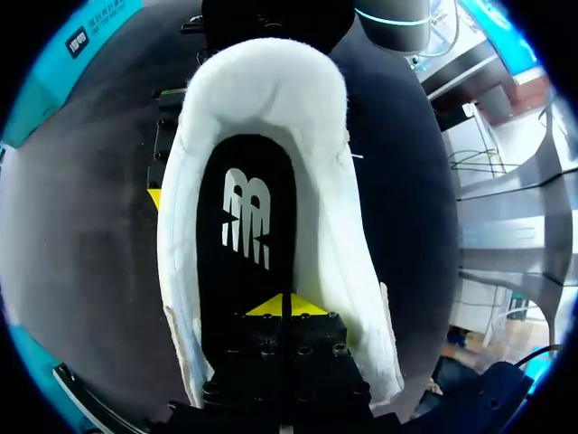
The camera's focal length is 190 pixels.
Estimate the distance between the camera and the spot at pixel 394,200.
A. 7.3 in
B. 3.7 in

A

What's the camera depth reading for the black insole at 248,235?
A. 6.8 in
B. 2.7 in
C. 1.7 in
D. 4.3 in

D

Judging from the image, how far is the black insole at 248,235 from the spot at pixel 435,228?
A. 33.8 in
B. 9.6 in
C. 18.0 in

B

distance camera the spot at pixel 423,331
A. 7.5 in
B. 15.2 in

A

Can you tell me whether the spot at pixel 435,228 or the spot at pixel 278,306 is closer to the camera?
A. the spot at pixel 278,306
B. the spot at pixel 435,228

A

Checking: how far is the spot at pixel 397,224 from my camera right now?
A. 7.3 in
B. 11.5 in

A

